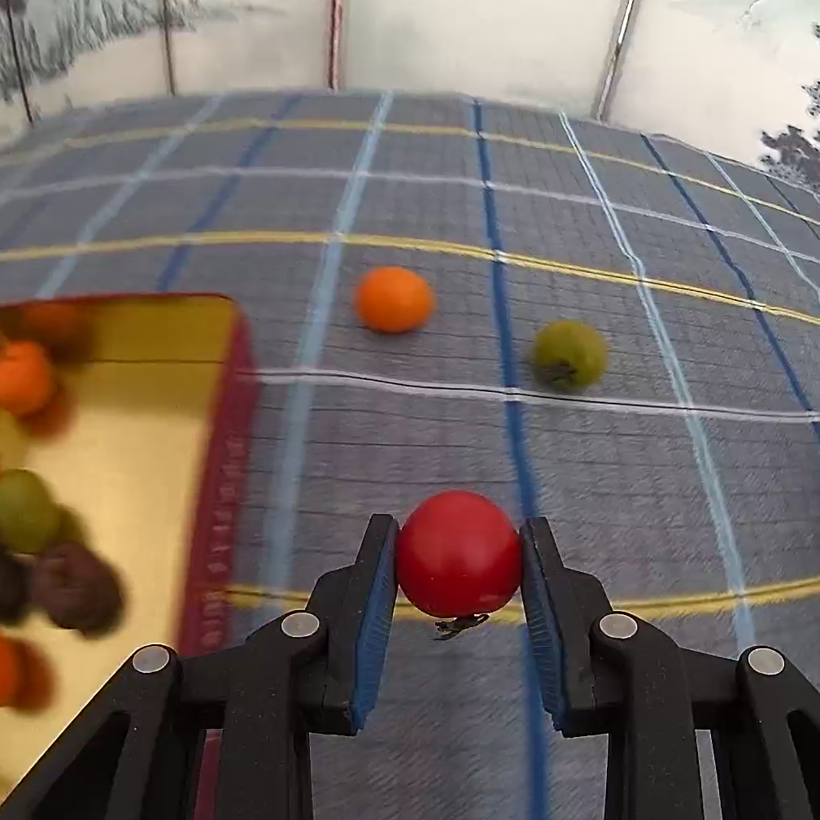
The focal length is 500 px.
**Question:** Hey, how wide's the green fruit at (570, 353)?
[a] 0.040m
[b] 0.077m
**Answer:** [a] 0.040m

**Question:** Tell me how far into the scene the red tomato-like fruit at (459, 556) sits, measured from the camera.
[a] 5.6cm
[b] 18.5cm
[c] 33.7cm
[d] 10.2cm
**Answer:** [d] 10.2cm

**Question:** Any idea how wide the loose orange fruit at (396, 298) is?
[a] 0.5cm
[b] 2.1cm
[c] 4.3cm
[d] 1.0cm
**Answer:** [c] 4.3cm

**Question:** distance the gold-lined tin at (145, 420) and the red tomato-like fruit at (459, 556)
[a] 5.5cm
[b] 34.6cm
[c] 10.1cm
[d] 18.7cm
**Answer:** [d] 18.7cm

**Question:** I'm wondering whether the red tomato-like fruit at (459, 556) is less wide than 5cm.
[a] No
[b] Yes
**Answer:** [b] Yes

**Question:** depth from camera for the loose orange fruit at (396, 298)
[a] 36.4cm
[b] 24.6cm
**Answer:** [b] 24.6cm

